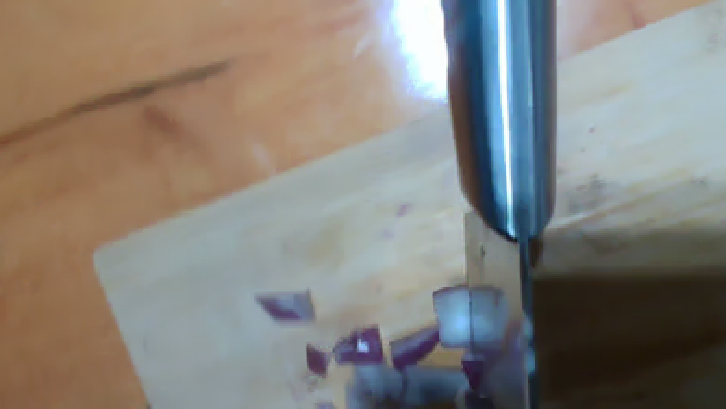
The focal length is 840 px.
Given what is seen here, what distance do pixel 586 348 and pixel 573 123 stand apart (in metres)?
0.080

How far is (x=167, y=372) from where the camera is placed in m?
0.322

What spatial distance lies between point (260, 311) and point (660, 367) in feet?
0.478

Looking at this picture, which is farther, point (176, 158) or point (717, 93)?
point (176, 158)

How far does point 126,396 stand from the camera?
344 mm

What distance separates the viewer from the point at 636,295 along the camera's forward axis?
29.6 cm

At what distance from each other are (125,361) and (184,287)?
0.051 meters

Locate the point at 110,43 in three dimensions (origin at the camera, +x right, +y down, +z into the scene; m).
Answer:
(-0.100, -0.064, 0.332)

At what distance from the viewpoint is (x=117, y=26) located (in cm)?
33.1

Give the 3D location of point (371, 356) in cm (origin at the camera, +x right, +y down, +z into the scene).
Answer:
(0.3, 5.6, 30.8)

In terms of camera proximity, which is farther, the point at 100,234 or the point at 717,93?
the point at 100,234

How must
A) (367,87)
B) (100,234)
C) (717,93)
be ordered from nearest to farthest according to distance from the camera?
(717,93), (367,87), (100,234)

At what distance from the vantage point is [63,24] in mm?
334

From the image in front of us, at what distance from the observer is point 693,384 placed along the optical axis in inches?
11.63

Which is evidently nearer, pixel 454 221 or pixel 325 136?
pixel 454 221

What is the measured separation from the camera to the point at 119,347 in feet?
1.126

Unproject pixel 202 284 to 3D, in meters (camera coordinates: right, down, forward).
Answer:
(-0.061, 0.030, 0.318)

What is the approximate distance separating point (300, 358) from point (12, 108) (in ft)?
0.513

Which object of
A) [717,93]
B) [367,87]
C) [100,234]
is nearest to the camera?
[717,93]

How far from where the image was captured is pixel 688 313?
11.56 inches

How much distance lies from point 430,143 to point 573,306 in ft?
0.253

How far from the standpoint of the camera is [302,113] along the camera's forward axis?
0.324 meters

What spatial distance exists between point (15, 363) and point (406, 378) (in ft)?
0.552
